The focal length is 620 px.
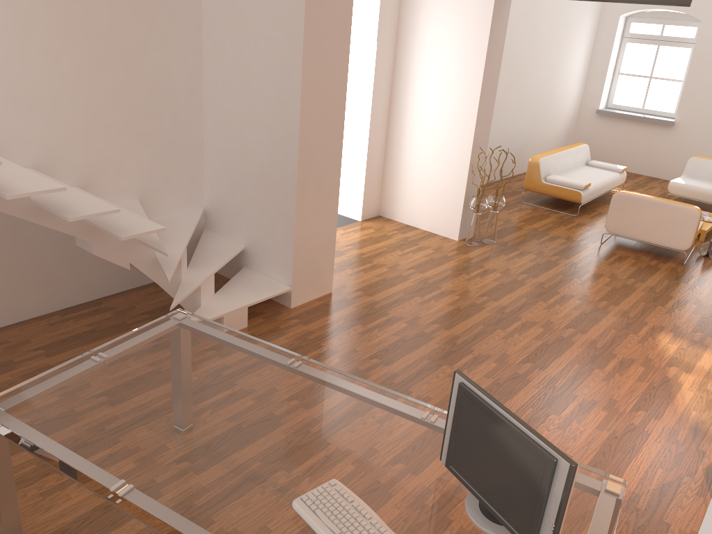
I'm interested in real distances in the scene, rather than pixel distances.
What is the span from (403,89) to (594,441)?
448 centimetres

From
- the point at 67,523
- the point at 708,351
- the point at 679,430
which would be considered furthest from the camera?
the point at 708,351

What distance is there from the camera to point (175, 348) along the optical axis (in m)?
2.87

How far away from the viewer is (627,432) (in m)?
3.82

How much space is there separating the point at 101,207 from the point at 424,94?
13.7 feet

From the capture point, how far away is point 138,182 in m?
4.86

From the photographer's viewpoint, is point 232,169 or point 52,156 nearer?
point 52,156

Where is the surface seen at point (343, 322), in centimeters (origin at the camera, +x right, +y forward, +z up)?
(-10, 485, -44)

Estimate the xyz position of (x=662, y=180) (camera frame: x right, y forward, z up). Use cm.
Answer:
(536, 1078, 151)

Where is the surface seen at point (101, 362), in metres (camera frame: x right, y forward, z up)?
(-1.12, 2.71, -0.42)

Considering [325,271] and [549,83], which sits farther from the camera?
[549,83]

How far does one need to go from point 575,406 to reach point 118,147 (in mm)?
3746

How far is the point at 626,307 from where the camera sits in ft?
18.3

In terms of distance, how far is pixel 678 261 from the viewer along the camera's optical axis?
686 cm

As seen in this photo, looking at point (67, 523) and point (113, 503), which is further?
point (67, 523)

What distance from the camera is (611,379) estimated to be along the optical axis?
439 centimetres

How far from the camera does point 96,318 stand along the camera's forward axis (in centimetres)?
461

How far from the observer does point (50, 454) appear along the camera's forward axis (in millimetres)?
2154

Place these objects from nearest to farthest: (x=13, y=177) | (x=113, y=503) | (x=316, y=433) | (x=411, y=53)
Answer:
(x=113, y=503)
(x=316, y=433)
(x=13, y=177)
(x=411, y=53)

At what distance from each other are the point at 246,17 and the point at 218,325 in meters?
2.57

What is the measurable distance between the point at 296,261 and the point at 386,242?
1.97 m

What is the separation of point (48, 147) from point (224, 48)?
4.91ft

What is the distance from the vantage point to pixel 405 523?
199 centimetres
